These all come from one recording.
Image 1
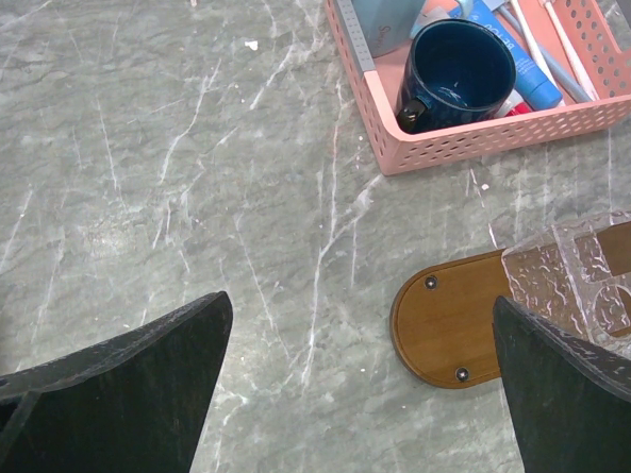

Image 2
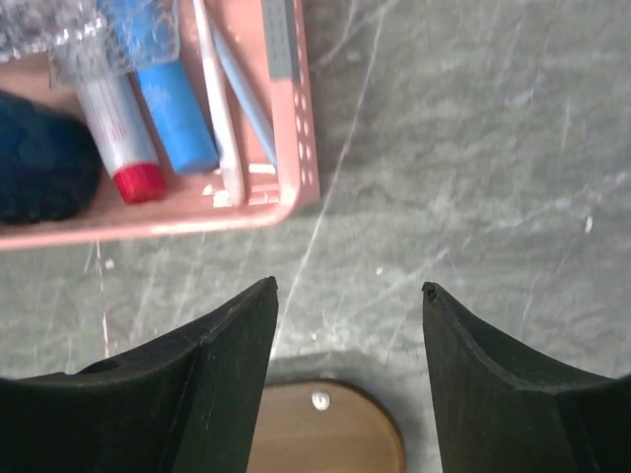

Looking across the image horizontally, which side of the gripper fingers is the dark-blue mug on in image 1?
right
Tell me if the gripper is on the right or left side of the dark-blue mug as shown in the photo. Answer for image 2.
right
